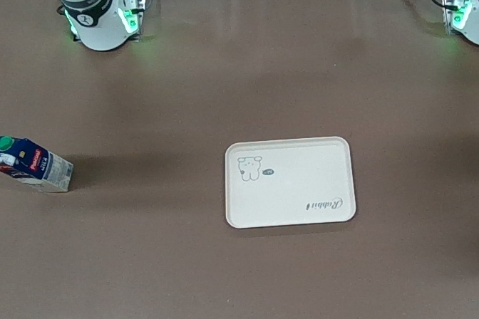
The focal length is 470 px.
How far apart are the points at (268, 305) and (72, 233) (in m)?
0.496
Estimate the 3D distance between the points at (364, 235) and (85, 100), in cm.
80.1
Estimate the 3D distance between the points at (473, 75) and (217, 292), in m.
0.855
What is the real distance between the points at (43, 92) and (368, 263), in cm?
94.4
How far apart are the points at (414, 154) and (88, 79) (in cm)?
87.5
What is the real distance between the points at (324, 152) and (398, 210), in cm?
22.9
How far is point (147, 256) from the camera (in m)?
1.082
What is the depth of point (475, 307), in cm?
102.4
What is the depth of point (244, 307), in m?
1.039
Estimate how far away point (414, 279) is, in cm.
105.0
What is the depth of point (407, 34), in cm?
128.5
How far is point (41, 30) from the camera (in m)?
1.320
